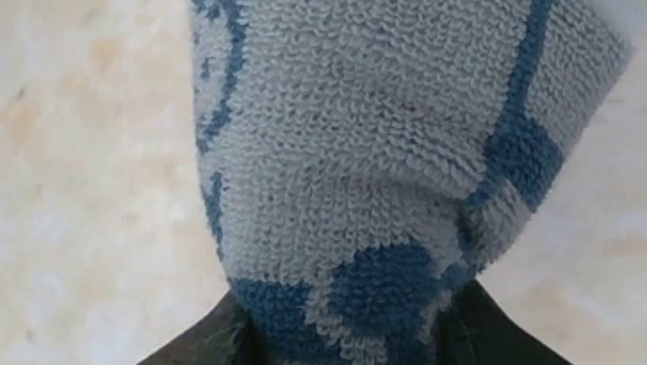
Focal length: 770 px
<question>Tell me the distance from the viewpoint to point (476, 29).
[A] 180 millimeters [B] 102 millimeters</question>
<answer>[B] 102 millimeters</answer>
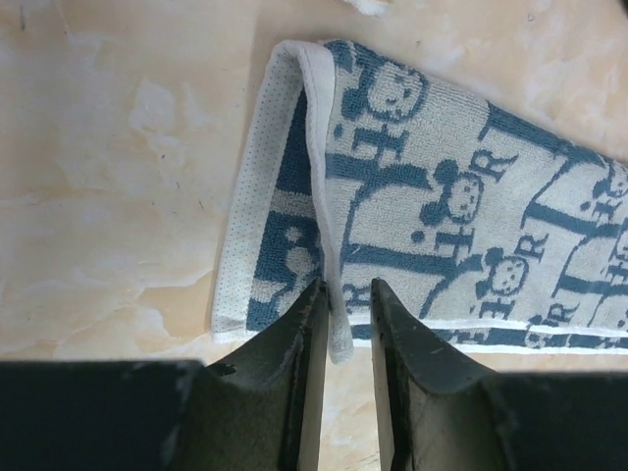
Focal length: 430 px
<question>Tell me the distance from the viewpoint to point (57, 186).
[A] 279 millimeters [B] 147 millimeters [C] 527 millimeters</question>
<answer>[B] 147 millimeters</answer>
